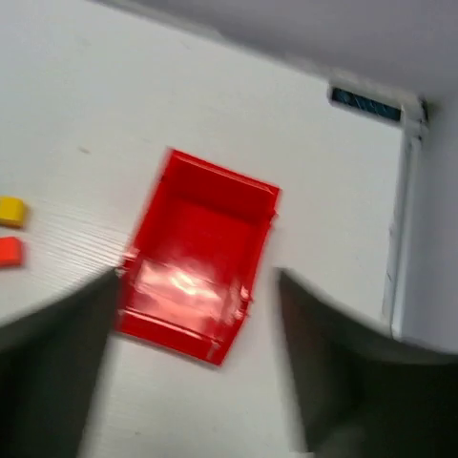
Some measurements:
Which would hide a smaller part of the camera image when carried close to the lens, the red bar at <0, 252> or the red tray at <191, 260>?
The red bar
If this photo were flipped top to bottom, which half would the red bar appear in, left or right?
Left
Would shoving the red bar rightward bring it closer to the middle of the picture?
Yes
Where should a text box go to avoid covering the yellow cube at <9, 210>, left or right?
Right
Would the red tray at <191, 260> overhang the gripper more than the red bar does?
Yes
